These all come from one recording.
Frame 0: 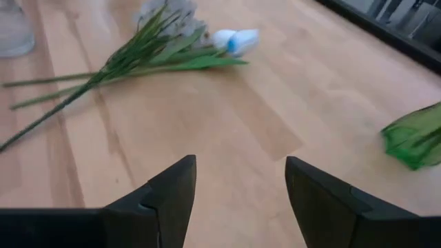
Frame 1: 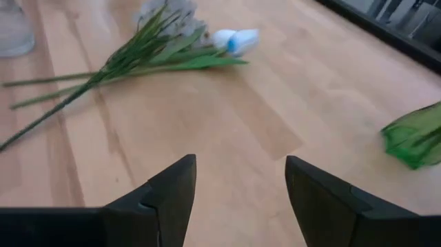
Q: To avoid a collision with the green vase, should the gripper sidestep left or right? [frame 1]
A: left
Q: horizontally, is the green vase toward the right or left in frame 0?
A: right
